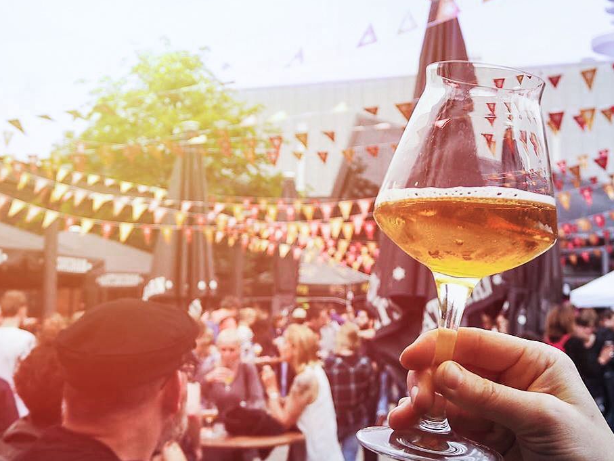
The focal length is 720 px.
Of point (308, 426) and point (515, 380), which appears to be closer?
point (515, 380)

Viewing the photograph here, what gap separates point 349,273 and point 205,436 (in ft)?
45.4

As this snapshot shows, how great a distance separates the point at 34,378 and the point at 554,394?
2.54 m

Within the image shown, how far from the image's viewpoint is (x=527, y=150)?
1.05 meters

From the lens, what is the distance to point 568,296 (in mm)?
13153

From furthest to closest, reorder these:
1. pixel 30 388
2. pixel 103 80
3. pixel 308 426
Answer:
pixel 103 80 → pixel 308 426 → pixel 30 388

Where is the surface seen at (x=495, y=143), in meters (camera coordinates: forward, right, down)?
(1.03, 0.27, -0.13)

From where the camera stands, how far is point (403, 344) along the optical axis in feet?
14.8

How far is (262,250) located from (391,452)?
747 inches

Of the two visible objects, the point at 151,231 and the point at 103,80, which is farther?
the point at 103,80

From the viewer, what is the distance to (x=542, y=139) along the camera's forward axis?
3.55 feet

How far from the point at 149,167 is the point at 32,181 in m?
7.48

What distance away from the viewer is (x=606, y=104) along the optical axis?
3208 cm

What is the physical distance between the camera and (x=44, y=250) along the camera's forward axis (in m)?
8.38

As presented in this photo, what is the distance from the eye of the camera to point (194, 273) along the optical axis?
7.42m

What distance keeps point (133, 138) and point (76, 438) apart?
1600cm

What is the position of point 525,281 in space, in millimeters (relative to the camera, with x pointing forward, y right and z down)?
(5533, 1703, 396)

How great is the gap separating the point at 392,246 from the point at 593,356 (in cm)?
324

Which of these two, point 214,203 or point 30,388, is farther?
point 214,203

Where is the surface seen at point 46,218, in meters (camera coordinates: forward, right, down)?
(8.52, -2.96, -0.14)

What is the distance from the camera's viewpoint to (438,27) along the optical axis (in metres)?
4.05

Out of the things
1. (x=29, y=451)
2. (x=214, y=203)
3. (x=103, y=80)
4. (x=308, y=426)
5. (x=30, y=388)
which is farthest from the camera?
(x=103, y=80)

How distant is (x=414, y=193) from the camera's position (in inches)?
40.5
